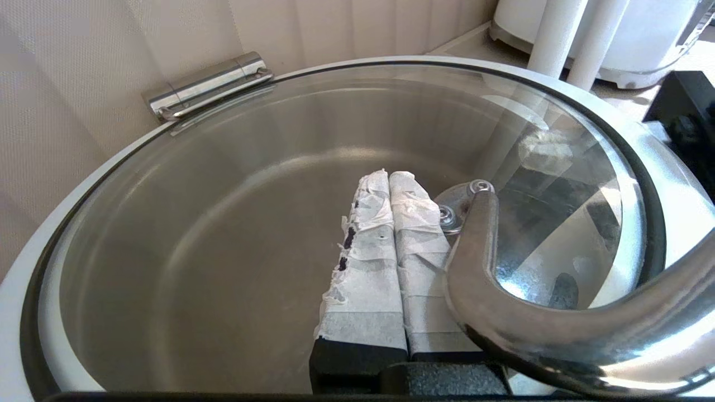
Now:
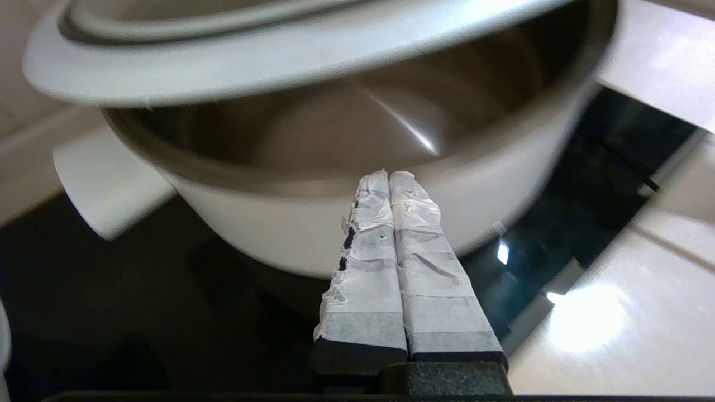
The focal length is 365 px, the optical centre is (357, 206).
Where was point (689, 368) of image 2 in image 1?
out of view
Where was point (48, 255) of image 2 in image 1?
out of view
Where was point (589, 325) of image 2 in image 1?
out of view
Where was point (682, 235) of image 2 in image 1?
out of view
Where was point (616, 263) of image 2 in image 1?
out of view
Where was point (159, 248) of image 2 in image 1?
out of view
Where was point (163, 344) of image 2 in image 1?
out of view
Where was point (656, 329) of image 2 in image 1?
out of view
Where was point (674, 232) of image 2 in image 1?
out of view
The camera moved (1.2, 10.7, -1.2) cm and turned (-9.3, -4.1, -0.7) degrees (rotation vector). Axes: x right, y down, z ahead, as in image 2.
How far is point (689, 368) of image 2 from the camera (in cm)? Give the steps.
Match in image 1: out of view, so can't triangulate
Depth ≈ 19.5 cm
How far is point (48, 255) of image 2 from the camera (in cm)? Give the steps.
Match in image 1: out of view, so can't triangulate
Depth ≈ 28.2 cm
